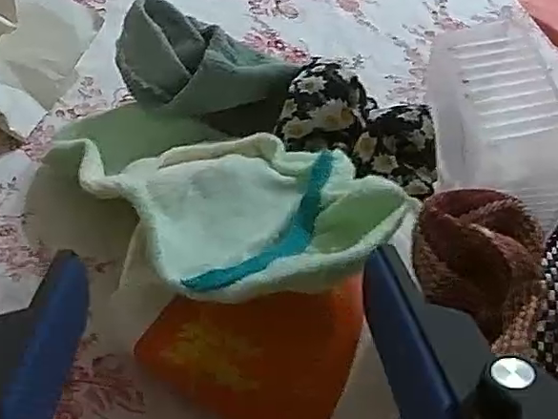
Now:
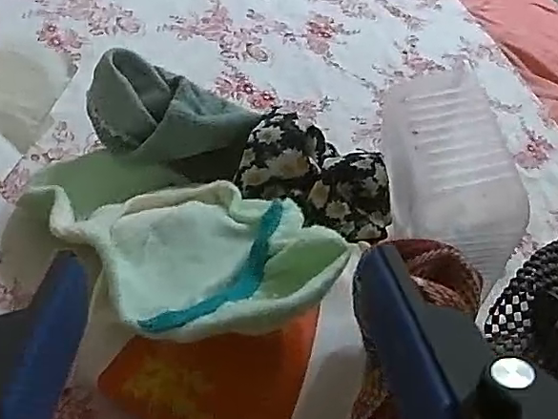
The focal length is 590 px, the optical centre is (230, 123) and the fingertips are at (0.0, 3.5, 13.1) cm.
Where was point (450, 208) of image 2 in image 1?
[503, 160]
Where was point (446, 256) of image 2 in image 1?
[510, 207]
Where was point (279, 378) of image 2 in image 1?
[331, 340]
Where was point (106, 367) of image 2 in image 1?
[143, 334]
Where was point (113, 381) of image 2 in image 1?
[150, 348]
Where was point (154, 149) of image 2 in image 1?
[187, 102]
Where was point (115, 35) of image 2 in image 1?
out of view
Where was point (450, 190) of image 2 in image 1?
[504, 140]
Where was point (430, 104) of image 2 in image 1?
[479, 52]
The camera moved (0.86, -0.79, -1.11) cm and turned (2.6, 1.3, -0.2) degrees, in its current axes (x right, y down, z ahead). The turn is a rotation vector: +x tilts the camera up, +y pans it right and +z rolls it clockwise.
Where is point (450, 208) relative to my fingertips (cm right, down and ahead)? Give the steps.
Match in image 1: (503, 160)
Lens distortion: too large to triangulate
Depth by eye ≈ 16.7 cm
Right of the camera ≈ 6.6 cm
Down from the camera ≈ 2.6 cm
From the fingertips = (right, down, depth) − fingertips = (6.6, 2.6, 16.7) − (0.0, 3.5, 13.1) = (6.6, -0.9, 3.6) cm
If I closed now, would that point be between the fingertips? no
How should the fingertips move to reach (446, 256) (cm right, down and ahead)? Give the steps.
Match in image 1: (510, 207)
Lens distortion: too large to triangulate
Depth by eye ≈ 14.4 cm
Right of the camera ≈ 5.6 cm
Down from the camera ≈ 3.5 cm
From the fingertips = (right, down, depth) − fingertips = (5.6, 3.5, 14.4) − (0.0, 3.5, 13.1) = (5.6, 0.0, 1.3) cm
If I closed now, would that point be between the fingertips? no
